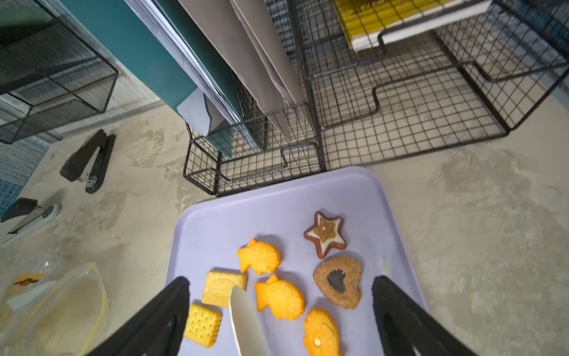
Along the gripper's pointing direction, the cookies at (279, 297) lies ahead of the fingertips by 0.083 metres.
